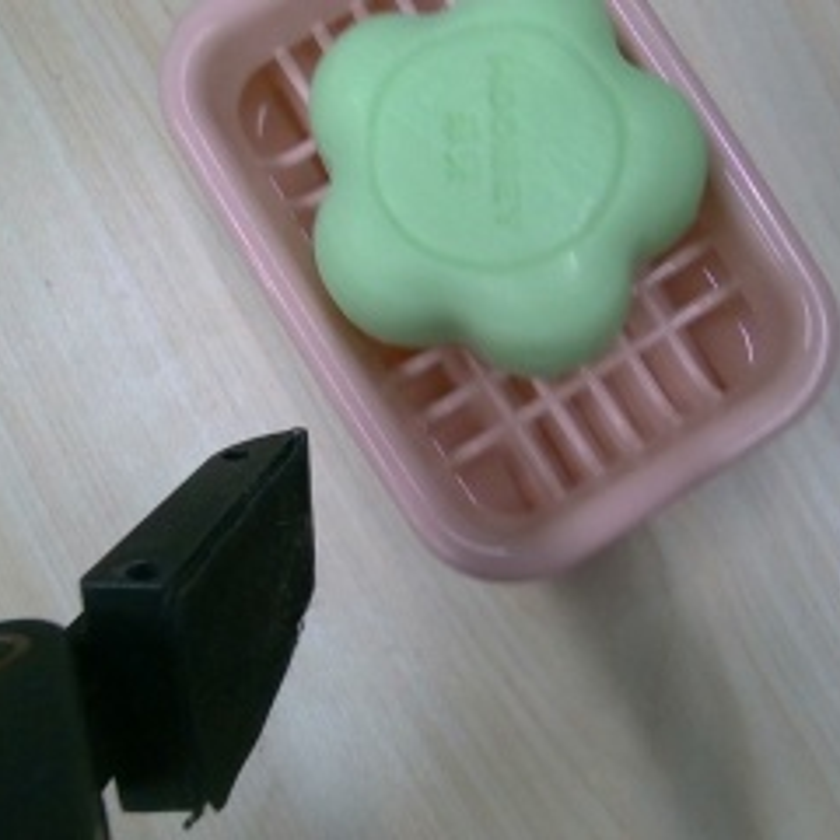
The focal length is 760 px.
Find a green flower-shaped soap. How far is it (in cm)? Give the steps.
Pixel: (512, 180)
Endpoints: (327, 190), (705, 190)
Size in the image = 705 - 327 = 378 px
Actual size ≈ 5.9 cm
Depth = focal length * actual size / size in the image = 760 * 5.9 / 378 = 11.9 cm
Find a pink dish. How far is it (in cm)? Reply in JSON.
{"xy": [747, 411], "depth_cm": 13.2}
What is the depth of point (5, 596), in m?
0.17
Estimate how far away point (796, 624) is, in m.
0.16
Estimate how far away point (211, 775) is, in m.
0.07
